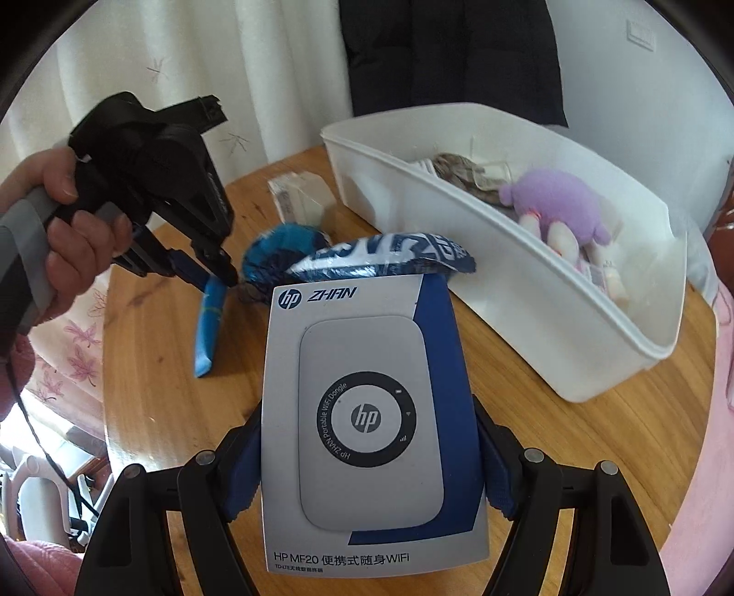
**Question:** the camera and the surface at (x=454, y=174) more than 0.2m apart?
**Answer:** Yep.

